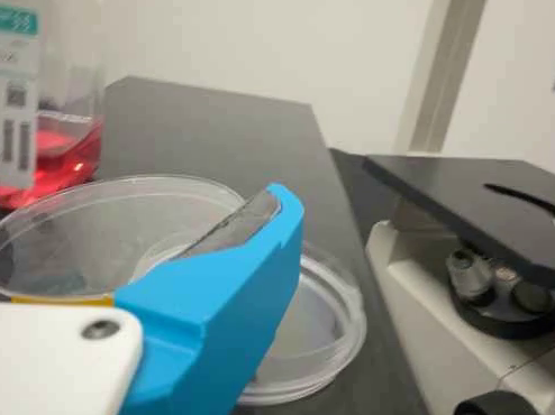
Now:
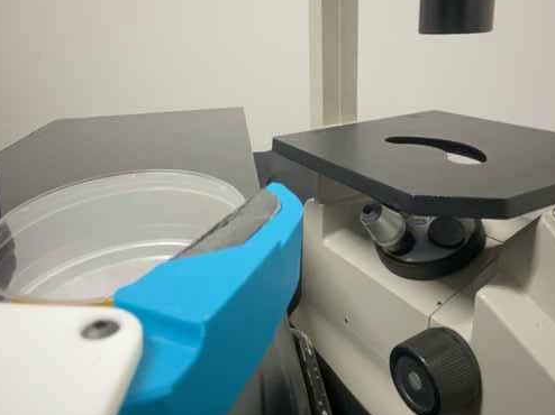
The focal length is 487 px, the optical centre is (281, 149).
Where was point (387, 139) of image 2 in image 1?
[486, 185]
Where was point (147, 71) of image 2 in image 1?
[213, 43]
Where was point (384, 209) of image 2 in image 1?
[477, 258]
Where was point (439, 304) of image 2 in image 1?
[513, 368]
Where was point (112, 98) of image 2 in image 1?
[173, 61]
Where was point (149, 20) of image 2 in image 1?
out of view
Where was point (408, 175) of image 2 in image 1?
[520, 236]
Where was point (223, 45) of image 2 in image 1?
[292, 34]
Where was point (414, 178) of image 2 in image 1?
[528, 242]
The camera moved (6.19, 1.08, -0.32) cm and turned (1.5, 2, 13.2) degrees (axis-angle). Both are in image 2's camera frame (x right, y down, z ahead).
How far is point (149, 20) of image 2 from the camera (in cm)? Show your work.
Match in image 1: out of view, so can't triangulate
Depth ≈ 106.8 cm
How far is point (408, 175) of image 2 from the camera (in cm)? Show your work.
Match in image 1: (520, 236)
Lens distortion: small
Without the rotation = (520, 236) rotated by (-1.5, -2, -13.2) degrees = (515, 193)
Disparity in x = 515 − 408 = 107 px
Pixels from centre = 515 − 281 = 234 px
Depth = (focal length × move right − pixels from centre × move ahead) / disparity = (487 × 6.19 − 234 × (-0.32)) / 107 = (3014.53 − (-74.88)) / 107 = 3089.41 / 107 = 28.9 cm
